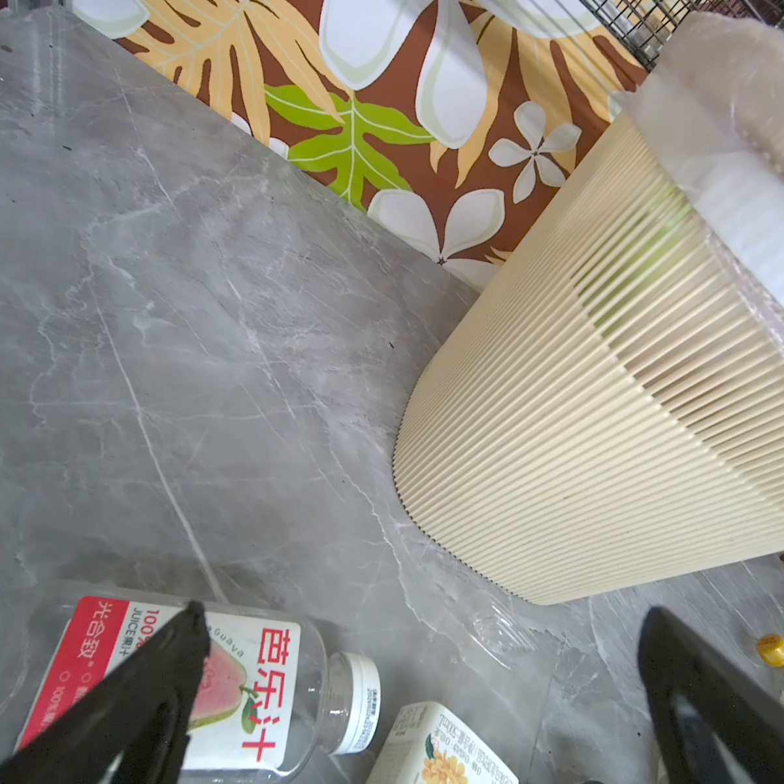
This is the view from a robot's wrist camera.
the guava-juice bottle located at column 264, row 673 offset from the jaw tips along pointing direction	5.6 cm
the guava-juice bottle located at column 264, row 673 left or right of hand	Left
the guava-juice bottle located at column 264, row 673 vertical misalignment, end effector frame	Down 10.4 cm
